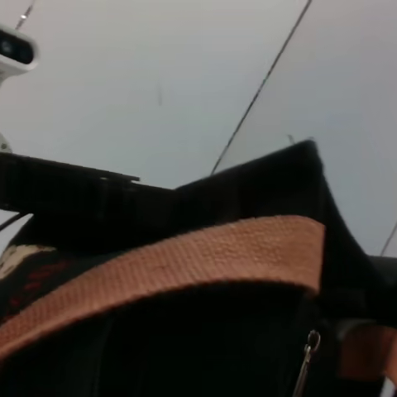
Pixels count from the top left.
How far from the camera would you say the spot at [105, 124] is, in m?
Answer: Roughly 0.819 meters
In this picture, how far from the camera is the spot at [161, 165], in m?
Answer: Roughly 0.877 meters
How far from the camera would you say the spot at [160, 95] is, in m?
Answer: Roughly 0.851 meters
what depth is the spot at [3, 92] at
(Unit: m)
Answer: Roughly 0.742 meters
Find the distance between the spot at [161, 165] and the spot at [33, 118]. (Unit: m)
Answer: Roughly 0.225 meters
